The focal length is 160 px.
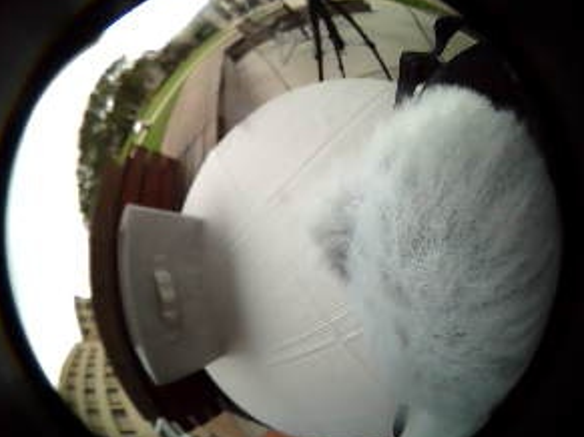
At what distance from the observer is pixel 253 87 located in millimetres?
1516

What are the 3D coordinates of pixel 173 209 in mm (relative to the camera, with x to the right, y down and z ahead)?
(-967, -69, 1047)

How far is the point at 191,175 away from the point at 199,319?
3.682ft

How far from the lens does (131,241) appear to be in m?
0.17

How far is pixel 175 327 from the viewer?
0.19m

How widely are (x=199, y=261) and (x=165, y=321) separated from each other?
0.454 feet

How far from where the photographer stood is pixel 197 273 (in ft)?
0.88

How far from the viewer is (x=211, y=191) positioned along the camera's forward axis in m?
0.32

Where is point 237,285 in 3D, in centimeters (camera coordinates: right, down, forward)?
(-8.8, 11.6, 24.1)

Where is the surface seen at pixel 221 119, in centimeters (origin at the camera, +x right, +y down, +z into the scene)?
(-57.4, -86.5, 109.1)

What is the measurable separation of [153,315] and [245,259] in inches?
7.66

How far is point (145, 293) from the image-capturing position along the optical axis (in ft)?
0.55

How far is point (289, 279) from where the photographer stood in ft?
0.68

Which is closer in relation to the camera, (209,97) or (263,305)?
(263,305)

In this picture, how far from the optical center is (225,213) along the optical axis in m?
0.28

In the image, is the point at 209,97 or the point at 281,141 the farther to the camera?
the point at 209,97

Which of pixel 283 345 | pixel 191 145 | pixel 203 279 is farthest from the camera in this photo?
pixel 191 145

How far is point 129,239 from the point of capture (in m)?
0.16

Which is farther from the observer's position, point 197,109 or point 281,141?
point 197,109

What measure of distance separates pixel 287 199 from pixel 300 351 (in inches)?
9.00

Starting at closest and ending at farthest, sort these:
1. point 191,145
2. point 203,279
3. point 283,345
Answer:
point 283,345
point 203,279
point 191,145

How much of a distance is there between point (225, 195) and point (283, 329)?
26.1cm

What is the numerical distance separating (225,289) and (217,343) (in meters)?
0.14
